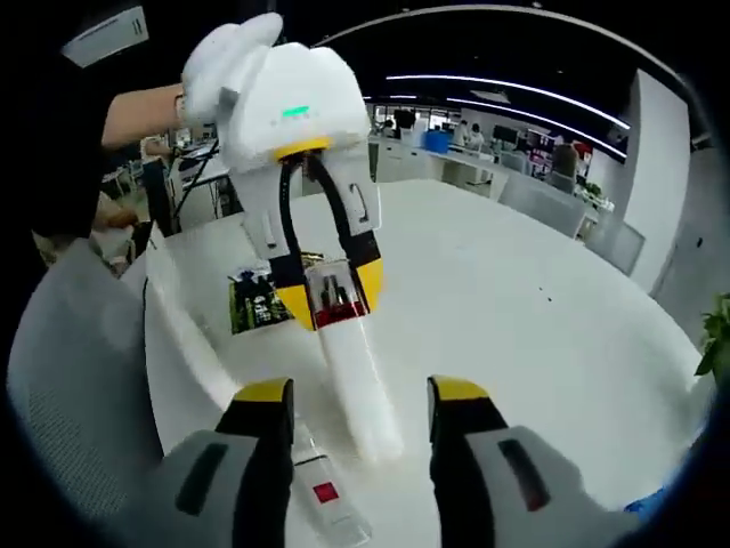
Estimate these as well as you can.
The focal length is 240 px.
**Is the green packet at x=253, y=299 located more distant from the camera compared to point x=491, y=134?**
no

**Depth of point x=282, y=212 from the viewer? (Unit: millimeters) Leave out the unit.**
140

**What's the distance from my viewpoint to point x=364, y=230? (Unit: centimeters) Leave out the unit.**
15.8

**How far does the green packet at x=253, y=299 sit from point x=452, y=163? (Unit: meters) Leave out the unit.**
3.168

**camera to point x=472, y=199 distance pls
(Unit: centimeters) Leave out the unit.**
83.9

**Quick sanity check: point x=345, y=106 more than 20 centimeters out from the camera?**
no

